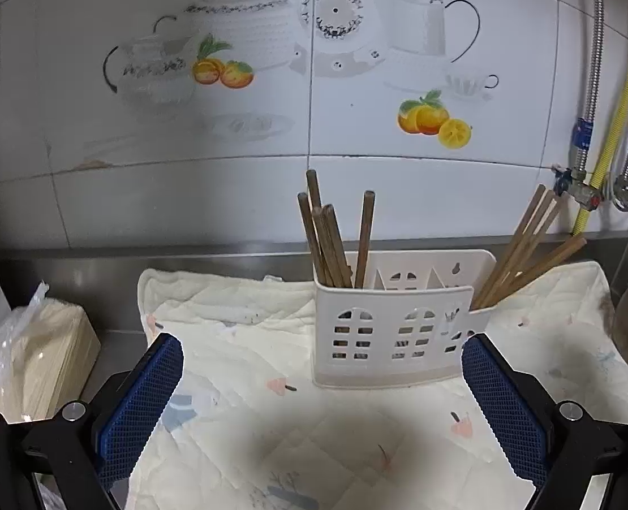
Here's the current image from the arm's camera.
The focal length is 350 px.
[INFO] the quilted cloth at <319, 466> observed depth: 28.7 centimeters
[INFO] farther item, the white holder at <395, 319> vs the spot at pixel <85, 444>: the white holder at <395, 319>
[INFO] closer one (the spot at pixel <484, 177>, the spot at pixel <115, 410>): the spot at pixel <115, 410>
